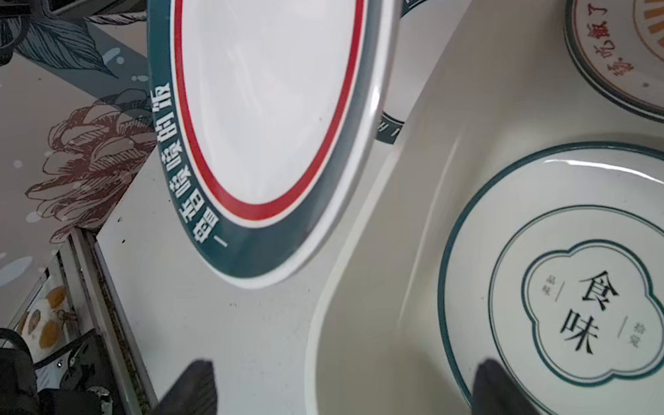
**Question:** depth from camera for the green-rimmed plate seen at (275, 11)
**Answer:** It's roughly 15.5 cm from the lens.

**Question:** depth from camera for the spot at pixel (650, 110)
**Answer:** It's roughly 25.8 cm from the lens.

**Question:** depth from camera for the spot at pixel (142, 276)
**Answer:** It's roughly 57.3 cm from the lens.

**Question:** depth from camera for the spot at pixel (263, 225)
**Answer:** It's roughly 15.4 cm from the lens.

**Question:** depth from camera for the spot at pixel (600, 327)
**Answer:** It's roughly 26.4 cm from the lens.

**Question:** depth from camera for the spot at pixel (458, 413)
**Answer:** It's roughly 30.4 cm from the lens.

